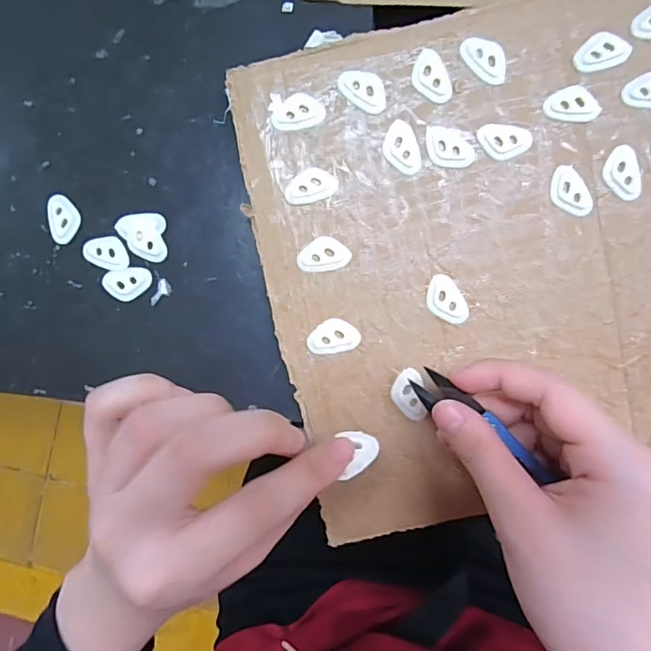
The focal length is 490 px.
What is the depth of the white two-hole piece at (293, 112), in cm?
24.0
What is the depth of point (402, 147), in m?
0.237
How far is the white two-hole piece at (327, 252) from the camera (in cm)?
24.4
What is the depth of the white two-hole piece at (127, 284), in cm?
26.0
